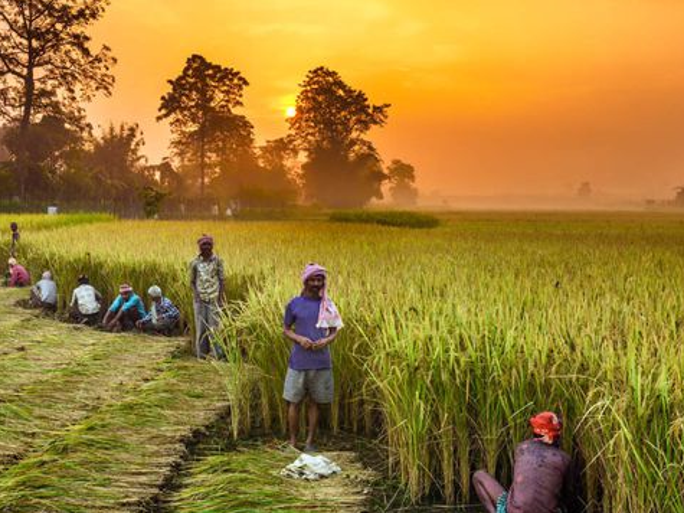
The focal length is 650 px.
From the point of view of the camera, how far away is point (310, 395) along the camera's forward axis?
578 centimetres

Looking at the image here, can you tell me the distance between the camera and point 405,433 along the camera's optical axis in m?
4.77

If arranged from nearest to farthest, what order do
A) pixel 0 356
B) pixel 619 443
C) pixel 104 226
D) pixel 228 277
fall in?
1. pixel 619 443
2. pixel 0 356
3. pixel 228 277
4. pixel 104 226

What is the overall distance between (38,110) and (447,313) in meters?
47.2

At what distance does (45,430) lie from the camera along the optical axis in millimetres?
5800

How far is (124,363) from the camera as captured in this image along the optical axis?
8508 mm

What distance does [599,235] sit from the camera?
88.9ft

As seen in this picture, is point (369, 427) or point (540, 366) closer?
point (540, 366)

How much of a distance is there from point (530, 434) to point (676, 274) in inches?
305

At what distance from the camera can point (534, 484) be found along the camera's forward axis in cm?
391

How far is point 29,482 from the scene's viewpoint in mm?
4543

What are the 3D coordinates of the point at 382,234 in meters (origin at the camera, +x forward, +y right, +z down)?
(27.61, 1.68, -0.93)

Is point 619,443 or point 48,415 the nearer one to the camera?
point 619,443

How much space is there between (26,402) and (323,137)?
73874 millimetres

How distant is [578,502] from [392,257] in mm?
9618

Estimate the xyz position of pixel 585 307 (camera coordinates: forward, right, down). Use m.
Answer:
(5.95, 2.17, 0.46)

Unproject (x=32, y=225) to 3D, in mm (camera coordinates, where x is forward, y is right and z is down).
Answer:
(24329, -11782, -1176)

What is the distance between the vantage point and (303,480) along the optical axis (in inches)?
191

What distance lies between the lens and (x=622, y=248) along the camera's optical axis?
1812 cm

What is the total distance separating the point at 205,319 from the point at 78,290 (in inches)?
136

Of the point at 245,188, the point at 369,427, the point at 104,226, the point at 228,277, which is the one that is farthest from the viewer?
the point at 245,188

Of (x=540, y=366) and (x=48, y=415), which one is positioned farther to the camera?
(x=48, y=415)

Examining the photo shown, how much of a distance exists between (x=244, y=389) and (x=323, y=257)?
23.5 feet
